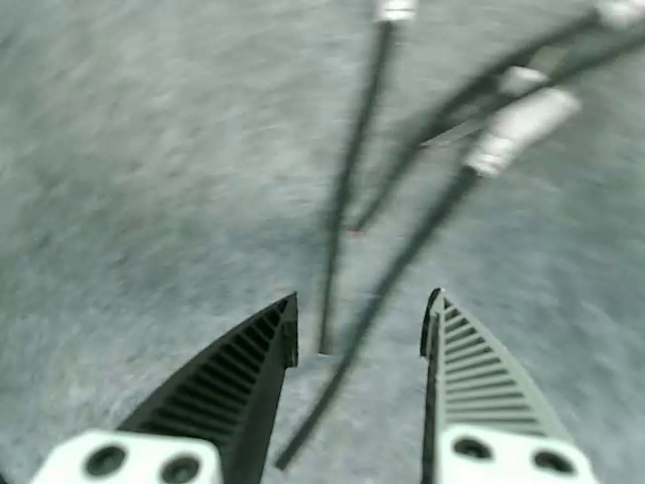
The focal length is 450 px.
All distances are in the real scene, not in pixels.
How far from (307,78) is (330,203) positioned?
0.164 feet

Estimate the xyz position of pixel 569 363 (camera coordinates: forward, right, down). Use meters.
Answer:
(0.166, 0.090, 0.044)

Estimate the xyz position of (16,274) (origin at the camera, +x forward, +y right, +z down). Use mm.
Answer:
(178, -119, 13)

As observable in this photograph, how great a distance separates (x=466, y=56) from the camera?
0.18 m

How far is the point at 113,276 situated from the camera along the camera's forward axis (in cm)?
17.6

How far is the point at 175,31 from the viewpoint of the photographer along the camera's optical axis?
181 millimetres

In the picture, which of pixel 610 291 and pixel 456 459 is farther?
pixel 610 291

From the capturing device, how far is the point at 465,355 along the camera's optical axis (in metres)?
0.10

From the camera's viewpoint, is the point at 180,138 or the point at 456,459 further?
the point at 180,138

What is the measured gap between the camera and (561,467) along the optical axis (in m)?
0.07

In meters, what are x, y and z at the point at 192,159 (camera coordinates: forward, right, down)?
(0.177, -0.050, -0.032)

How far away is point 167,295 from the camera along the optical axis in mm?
174

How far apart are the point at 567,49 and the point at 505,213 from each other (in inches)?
2.68

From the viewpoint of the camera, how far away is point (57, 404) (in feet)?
0.57

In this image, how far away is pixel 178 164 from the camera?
17.8 centimetres

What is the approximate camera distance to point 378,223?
0.568 ft

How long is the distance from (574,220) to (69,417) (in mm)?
205

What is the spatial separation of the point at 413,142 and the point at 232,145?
70 mm

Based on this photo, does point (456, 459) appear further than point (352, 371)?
No

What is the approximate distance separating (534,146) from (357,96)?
0.07 m

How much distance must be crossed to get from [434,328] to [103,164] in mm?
141
